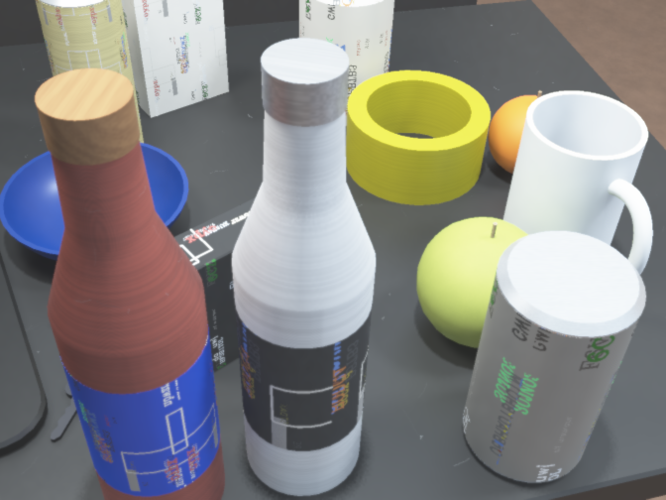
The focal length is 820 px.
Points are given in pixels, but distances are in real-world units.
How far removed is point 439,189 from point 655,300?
0.161m

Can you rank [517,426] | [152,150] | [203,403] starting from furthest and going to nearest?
[152,150]
[517,426]
[203,403]

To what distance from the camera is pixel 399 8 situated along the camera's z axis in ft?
3.179

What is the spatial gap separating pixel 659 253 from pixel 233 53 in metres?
0.399

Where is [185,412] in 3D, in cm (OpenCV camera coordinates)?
(-6.1, 6.7, 34.2)

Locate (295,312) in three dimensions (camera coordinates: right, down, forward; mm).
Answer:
(-15, 25, 323)

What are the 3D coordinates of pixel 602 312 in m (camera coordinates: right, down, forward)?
(0.114, 0.026, 0.348)

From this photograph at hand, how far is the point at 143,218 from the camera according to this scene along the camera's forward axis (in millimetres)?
288

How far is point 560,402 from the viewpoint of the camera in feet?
1.227

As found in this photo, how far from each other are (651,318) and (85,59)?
0.399 metres

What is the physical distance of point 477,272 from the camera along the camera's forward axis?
445mm

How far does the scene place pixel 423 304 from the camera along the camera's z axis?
0.473 m

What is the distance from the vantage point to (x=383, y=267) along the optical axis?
1.769 feet

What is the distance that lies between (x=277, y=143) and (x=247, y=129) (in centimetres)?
36.6

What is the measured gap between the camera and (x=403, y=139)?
56.2 cm

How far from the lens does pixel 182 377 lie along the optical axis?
0.328 meters

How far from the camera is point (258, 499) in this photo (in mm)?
415

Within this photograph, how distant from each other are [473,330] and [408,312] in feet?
0.209

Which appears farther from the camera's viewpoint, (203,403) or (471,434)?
(471,434)

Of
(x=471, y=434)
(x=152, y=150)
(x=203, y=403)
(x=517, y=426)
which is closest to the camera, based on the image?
(x=203, y=403)

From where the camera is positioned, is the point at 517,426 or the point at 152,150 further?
the point at 152,150

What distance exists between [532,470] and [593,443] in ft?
0.167
